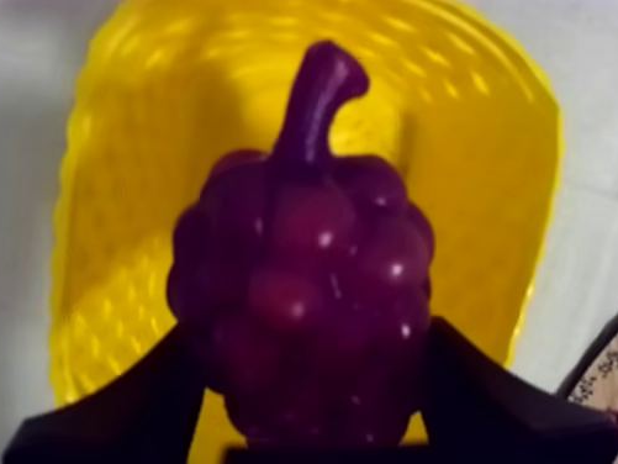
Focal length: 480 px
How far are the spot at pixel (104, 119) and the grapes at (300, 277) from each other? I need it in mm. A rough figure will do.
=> 126
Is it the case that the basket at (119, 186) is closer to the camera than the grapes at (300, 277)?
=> no
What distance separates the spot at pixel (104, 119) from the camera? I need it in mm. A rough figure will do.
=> 179
